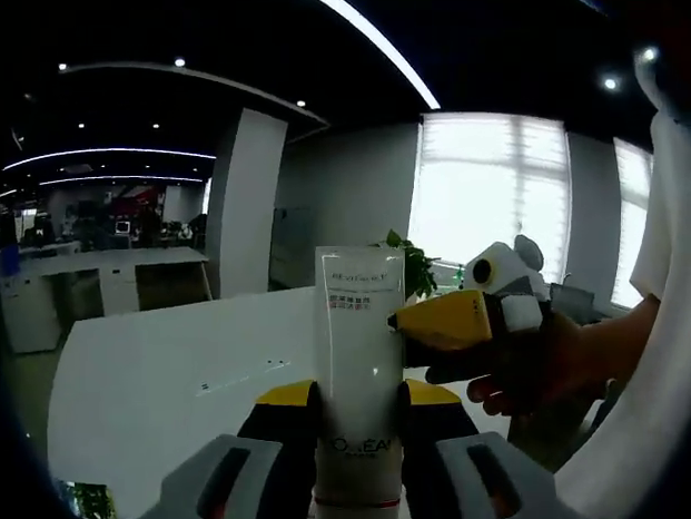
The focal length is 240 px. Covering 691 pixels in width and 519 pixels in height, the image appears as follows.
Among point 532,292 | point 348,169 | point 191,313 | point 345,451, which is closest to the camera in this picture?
point 345,451

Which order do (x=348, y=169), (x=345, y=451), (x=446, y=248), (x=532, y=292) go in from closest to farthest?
(x=345, y=451), (x=532, y=292), (x=446, y=248), (x=348, y=169)

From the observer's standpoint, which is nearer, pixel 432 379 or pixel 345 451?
pixel 345 451

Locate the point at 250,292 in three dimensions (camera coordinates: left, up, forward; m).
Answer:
(1.179, -0.395, 2.738)

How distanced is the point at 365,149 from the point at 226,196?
1.761m

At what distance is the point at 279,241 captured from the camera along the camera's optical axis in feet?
11.780

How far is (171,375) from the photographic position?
0.404 metres

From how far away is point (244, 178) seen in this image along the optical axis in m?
2.416

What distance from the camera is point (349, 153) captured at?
9.463ft

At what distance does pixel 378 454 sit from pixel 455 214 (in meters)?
2.418

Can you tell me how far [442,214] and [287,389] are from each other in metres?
2.449

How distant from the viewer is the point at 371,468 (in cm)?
7.8

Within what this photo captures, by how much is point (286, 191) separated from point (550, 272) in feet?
12.079

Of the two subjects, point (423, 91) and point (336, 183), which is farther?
point (336, 183)

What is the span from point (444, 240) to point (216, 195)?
2.649 m

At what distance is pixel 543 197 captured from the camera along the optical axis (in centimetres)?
157.6

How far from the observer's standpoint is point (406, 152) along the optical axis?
7.934ft

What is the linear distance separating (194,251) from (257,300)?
6.577 ft

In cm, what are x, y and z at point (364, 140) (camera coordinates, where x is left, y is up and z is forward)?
(-23.2, 153.3, 275.4)

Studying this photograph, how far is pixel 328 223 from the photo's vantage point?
307.2 cm

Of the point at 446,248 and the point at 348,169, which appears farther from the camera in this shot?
the point at 348,169

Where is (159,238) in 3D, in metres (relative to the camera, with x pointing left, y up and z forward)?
(2.492, 0.323, 2.415)

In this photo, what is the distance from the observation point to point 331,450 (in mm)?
83
